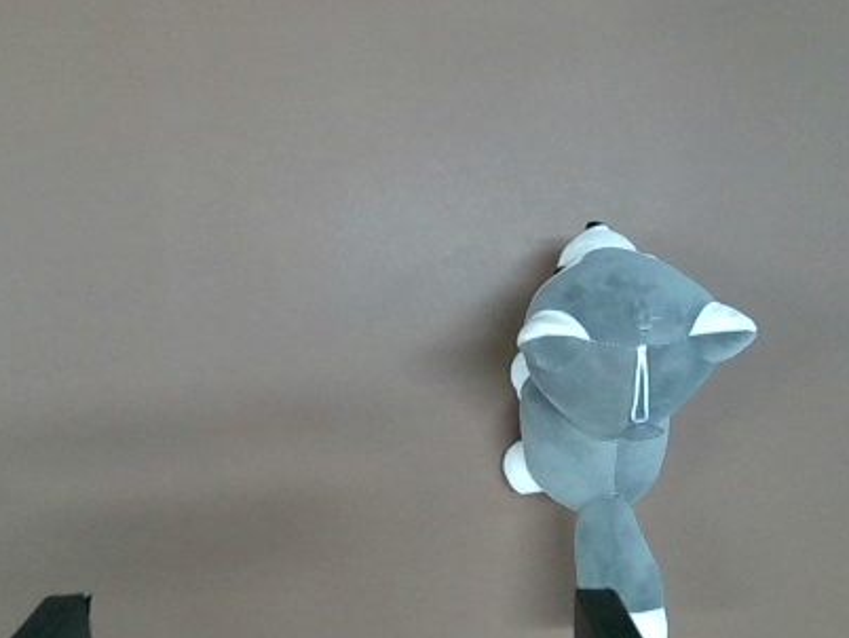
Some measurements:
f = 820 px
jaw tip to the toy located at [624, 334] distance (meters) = 0.344
